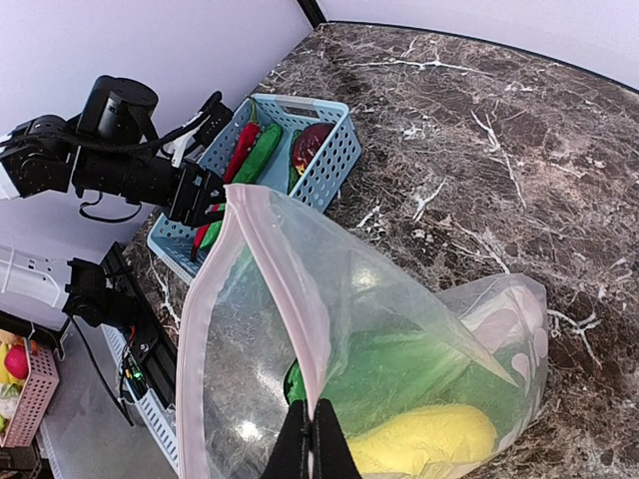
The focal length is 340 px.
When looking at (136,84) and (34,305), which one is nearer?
(136,84)

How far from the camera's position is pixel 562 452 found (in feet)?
0.719

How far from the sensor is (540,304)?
263 mm

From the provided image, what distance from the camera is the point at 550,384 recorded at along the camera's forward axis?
0.255 m

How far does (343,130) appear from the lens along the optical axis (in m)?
0.417

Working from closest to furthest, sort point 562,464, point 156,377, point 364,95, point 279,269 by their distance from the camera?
point 279,269, point 562,464, point 156,377, point 364,95

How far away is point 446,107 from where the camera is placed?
446 millimetres

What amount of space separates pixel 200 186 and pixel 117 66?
1.275ft

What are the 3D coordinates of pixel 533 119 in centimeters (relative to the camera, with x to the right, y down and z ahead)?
(30.2, -16.4, 37.6)

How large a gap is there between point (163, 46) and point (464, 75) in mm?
553

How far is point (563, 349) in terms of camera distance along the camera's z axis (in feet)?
0.861

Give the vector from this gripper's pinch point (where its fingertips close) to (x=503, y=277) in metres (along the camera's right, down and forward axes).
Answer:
(0.189, -0.015, 0.204)

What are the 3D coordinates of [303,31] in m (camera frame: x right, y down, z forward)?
(-0.019, -0.523, 0.749)

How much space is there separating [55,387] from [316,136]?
0.758 m

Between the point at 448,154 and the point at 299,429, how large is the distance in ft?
1.368

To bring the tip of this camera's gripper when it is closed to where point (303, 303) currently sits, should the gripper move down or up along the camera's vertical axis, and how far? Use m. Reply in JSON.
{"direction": "up", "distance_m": 0.034}

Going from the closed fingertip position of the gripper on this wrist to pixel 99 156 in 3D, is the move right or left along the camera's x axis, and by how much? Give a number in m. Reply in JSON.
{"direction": "left", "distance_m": 0.216}

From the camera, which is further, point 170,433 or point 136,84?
point 170,433

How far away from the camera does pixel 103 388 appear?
0.509 m

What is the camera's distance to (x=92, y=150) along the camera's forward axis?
0.290m

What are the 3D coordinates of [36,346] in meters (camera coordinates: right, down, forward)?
(-0.627, 0.244, 0.583)

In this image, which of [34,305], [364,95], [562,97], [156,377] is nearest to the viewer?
[562,97]

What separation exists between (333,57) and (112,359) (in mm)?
720

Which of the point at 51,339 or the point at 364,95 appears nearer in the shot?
the point at 364,95

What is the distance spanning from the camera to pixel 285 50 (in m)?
0.744

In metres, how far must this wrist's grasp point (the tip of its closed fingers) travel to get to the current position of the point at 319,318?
0.030

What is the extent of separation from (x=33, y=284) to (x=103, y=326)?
230mm
